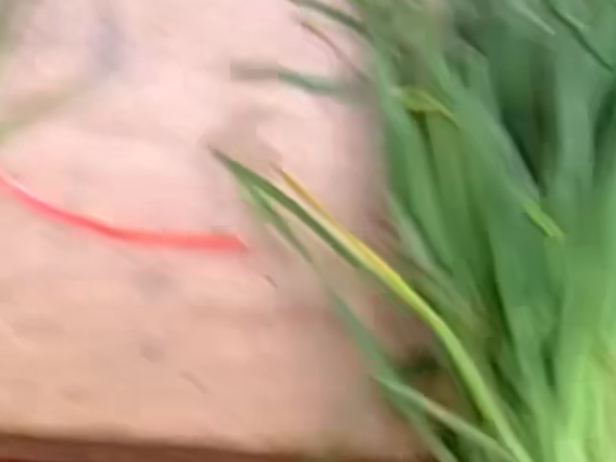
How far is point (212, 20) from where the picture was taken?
495 millimetres

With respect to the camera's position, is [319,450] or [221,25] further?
[221,25]

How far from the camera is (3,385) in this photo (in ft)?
1.28

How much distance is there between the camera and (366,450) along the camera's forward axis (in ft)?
1.27

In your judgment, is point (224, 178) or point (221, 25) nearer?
point (224, 178)

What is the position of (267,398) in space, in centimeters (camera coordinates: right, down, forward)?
(-1.7, 6.8, 39.6)

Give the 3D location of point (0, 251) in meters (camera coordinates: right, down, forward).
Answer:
(-0.135, 0.009, 0.417)

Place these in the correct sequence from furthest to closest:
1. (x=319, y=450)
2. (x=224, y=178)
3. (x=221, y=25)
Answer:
(x=221, y=25), (x=224, y=178), (x=319, y=450)

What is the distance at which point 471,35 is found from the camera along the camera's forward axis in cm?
47.4

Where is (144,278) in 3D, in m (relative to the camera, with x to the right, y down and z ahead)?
(-0.071, 0.021, 0.419)

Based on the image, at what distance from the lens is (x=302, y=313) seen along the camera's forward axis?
1.349 feet

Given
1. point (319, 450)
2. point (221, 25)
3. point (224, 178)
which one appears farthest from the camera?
point (221, 25)

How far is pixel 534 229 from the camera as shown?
1.305 feet

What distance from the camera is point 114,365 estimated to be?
40.0 centimetres

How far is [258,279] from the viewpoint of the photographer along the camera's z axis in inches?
16.52

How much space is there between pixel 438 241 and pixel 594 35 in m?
0.14

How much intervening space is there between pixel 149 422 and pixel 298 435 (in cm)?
6.0

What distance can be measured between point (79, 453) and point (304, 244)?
12.9 centimetres

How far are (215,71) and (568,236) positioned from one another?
191mm

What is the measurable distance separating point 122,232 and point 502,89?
18.4 centimetres

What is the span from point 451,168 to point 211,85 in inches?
5.11

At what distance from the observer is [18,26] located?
48.4cm
